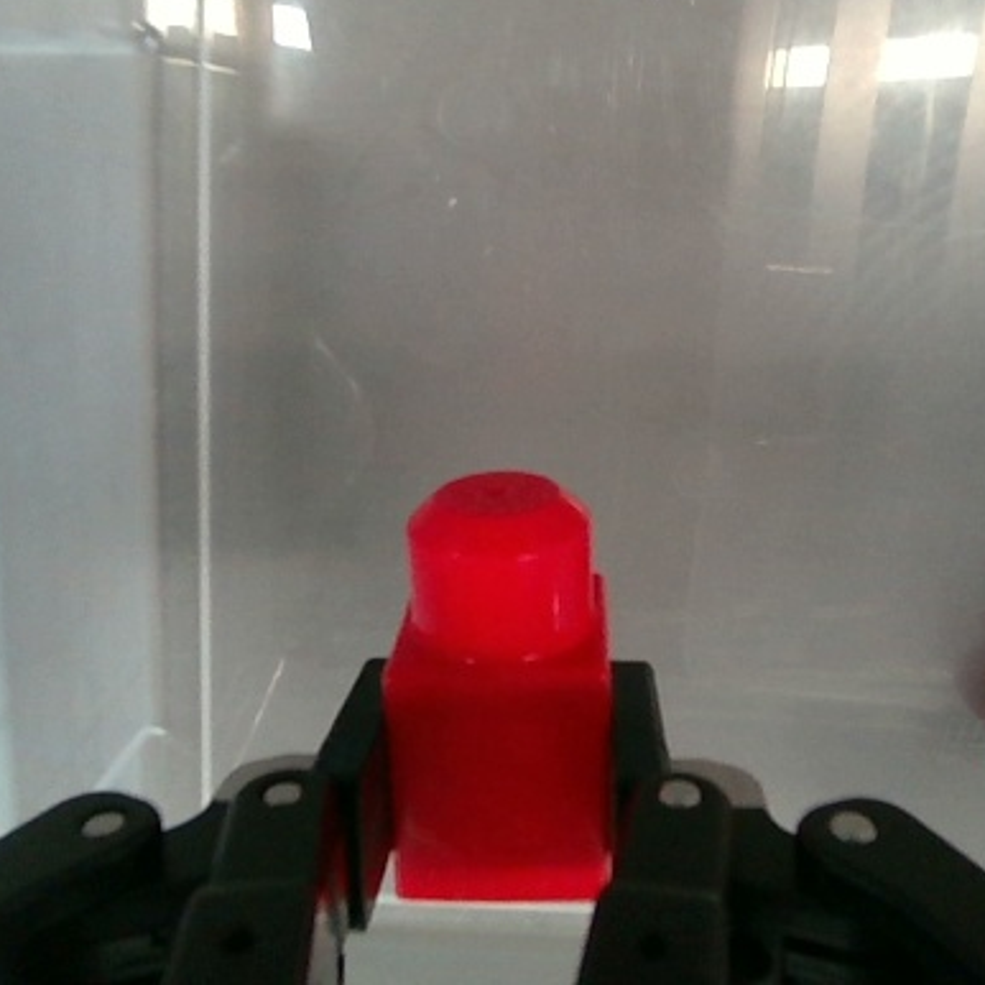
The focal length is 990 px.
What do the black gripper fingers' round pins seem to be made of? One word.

Metal

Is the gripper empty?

No, there is something between its fingers.

teleop here, will the small bright red plastic block located at 493,703 fit between the pads at 6 cm open? Yes or no?

Yes.

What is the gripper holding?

It is holding a red block with a rounded knob on top.

